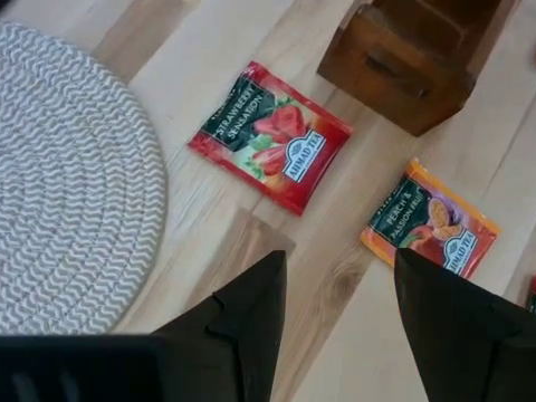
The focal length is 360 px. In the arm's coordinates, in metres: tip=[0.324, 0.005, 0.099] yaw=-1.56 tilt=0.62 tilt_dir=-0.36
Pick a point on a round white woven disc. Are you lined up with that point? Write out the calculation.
Round white woven disc: at (41, 178)
Spot straight below the gripper: (285, 277)
Error right in the picture ≈ -0.125 m
Error up in the picture ≈ 0.048 m
Picture right, in the arm's axes = (cos(yaw), sin(yaw)) = (cos(-1.56), sin(-1.56)) = (0.011, -1.000)
Picture up, in the arm's axes = (-sin(yaw), cos(yaw)) = (1.000, 0.011)
Move = error right × picture right + error up × picture up = -0.125 × (0.011, -1.000) + 0.048 × (1.000, 0.011) = (0.047, 0.126) m
New position = tip + move = (0.324, 0.005) + (0.047, 0.126) = (0.371, 0.131) m
Length of the move = √(0.047² + 0.126²) = 0.134 m
Lined up (within 0.02 m)? 0.134 ≥ 0.02, so no
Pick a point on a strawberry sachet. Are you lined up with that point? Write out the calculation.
Strawberry sachet: at (269, 133)
Spot straight below the gripper: (285, 277)
Error right in the picture ≈ -0.012 m
Error up in the picture ≈ 0.082 m
Picture right, in the arm's axes = (cos(yaw), sin(yaw)) = (cos(-1.56), sin(-1.56)) = (0.011, -1.000)
Picture up, in the arm's axes = (-sin(yaw), cos(yaw)) = (1.000, 0.011)
Move = error right × picture right + error up × picture up = -0.012 × (0.011, -1.000) + 0.082 × (1.000, 0.011) = (0.082, 0.013) m
New position = tip + move = (0.324, 0.005) + (0.082, 0.013) = (0.406, 0.018) m
Length of the move = √(0.082² + 0.013²) = 0.083 m
Lined up (within 0.02 m)? 0.083 ≥ 0.02, so no
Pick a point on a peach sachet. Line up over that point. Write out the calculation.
Peach sachet: at (431, 223)
Spot straight below the gripper: (285, 277)
Error right in the picture ≈ 0.091 m
Error up in the picture ≈ 0.033 m
Picture right, in the arm's axes = (cos(yaw), sin(yaw)) = (cos(-1.56), sin(-1.56)) = (0.011, -1.000)
Picture up, in the arm's axes = (-sin(yaw), cos(yaw)) = (1.000, 0.011)
Move = error right × picture right + error up × picture up = 0.091 × (0.011, -1.000) + 0.033 × (1.000, 0.011) = (0.034, -0.091) m
New position = tip + move = (0.324, 0.005) + (0.034, -0.091) = (0.358, -0.086) m
Length of the move = √(0.034² + (-0.091)²) = 0.097 m
Lined up before the move (within 0.02 m)? 0.097 ≥ 0.02, so no
